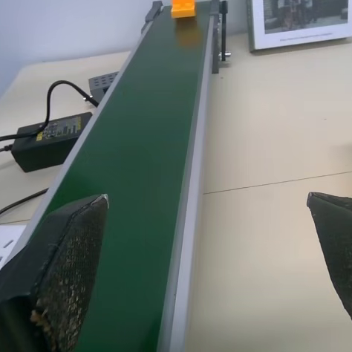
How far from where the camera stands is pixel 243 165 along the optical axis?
286 millimetres

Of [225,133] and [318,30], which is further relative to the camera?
[318,30]

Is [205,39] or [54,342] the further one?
[205,39]

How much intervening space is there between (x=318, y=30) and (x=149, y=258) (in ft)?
1.588

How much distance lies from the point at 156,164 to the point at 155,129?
4.2 centimetres

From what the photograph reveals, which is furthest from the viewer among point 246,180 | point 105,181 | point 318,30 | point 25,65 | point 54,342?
point 25,65

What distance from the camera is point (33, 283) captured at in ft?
0.187

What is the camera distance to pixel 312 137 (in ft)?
1.000

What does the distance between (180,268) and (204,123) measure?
0.401 ft

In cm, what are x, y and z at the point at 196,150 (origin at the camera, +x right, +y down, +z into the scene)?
(1.4, -1.7, 19.8)

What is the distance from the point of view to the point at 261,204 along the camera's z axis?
246mm

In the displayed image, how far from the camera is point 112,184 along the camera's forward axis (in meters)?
0.183

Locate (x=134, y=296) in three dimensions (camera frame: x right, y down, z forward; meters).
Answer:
(-0.018, 0.052, 0.127)

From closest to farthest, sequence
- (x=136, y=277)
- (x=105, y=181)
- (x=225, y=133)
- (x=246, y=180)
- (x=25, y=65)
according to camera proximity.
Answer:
(x=136, y=277) < (x=105, y=181) < (x=246, y=180) < (x=225, y=133) < (x=25, y=65)

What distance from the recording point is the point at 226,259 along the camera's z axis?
0.693 ft

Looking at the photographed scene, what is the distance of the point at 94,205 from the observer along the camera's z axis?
0.090m

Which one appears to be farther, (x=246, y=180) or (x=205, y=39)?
(x=205, y=39)

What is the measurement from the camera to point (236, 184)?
0.267 m

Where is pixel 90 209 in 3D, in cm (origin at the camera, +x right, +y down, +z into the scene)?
(-2.5, 1.0, 8.6)

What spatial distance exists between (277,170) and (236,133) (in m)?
0.072

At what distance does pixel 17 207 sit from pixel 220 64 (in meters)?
0.360

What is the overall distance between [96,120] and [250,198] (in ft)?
0.483

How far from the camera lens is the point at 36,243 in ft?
0.219
